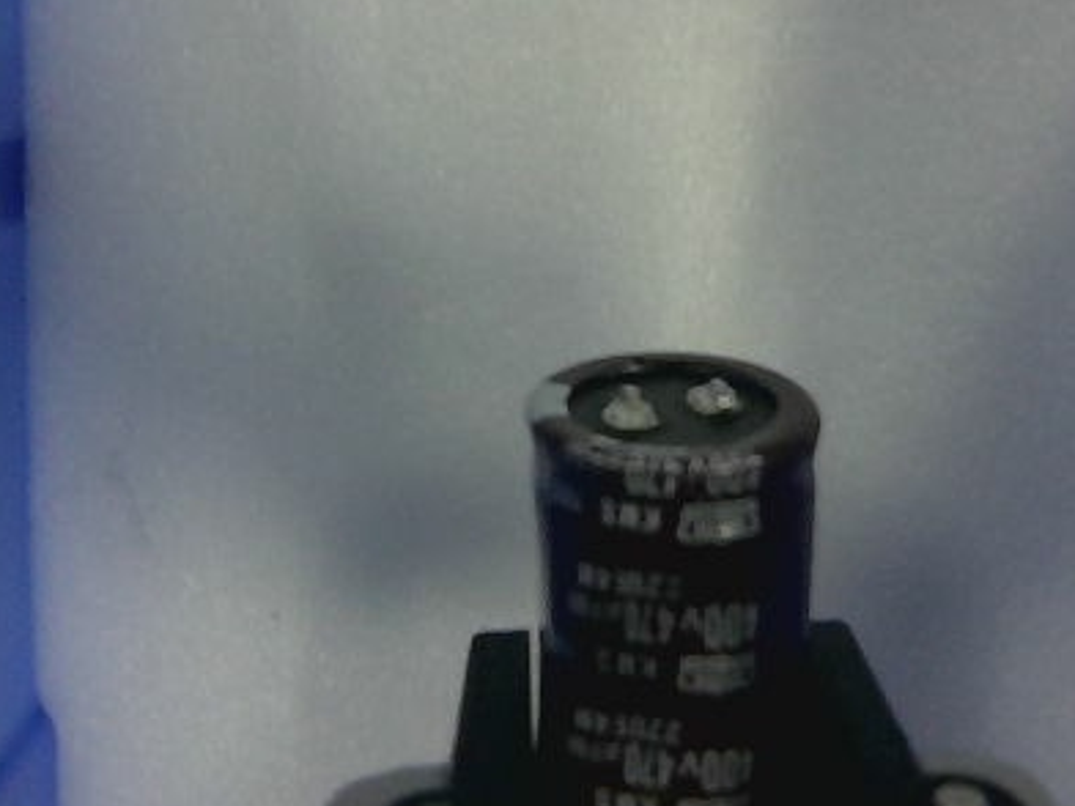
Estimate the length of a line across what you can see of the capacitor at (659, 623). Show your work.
Real size ≈ 2.6 cm
Edge pixels: (544, 623), (804, 623)
Apparent size = 804 - 544 = 260 px
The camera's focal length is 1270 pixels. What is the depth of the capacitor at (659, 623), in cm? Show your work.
Distance = focal length * real size / apparent size = 1270 * 2.6 / 260 = 12.7 cm
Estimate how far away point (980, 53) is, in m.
0.181
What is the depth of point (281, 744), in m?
0.204
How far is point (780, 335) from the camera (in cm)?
18.7
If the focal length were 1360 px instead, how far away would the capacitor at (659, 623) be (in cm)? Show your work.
Distance = focal length * real size / apparent size = 1360 * 2.6 / 260 = 13.6 cm
